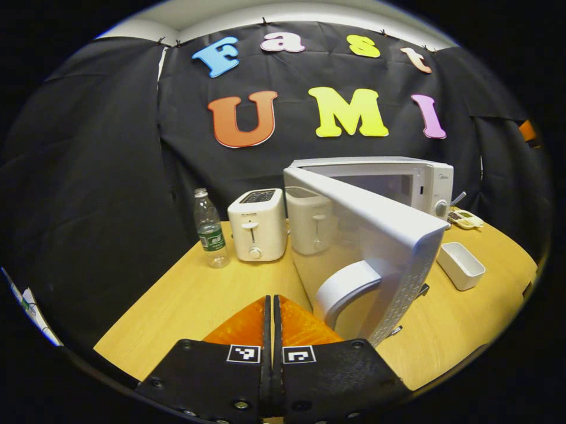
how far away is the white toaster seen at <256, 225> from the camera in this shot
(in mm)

about 406 mm

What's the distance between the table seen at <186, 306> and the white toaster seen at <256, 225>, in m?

about 0.252 m

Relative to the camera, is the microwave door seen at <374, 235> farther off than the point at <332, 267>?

no

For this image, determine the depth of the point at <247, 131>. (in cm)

about 72.6 cm

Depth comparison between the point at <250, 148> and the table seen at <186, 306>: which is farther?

the point at <250, 148>

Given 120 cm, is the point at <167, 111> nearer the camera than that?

yes

